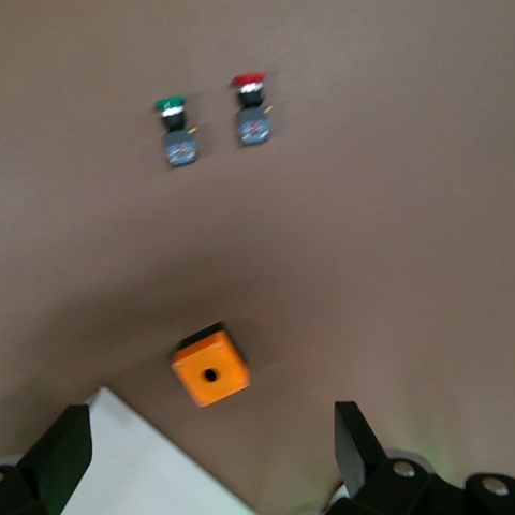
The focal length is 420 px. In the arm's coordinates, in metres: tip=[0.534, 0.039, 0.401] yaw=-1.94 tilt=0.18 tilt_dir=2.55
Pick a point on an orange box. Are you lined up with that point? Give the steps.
Orange box: at (208, 365)
Spot straight below the gripper: (241, 216)
Gap right in the picture: about -0.043 m
Gap up in the picture: about -0.187 m
Picture right, in the arm's axes = (cos(yaw), sin(yaw)) = (cos(-1.94), sin(-1.94)) = (-0.361, -0.933)
Picture up, in the arm's axes = (-sin(yaw), cos(yaw)) = (0.933, -0.361)
Move = gap right * picture right + gap up * picture up = -0.043 * (-0.361, -0.933) + (-0.187) * (0.933, -0.361) = (-0.159, 0.108) m
New position = tip + move = (0.534, 0.039) + (-0.159, 0.108) = (0.375, 0.147) m
Distance to move = sqrt((-0.159)^2 + 0.108^2) = 0.192 m
Lined up (within 0.02 m)? 0.192 >= 0.02, so no
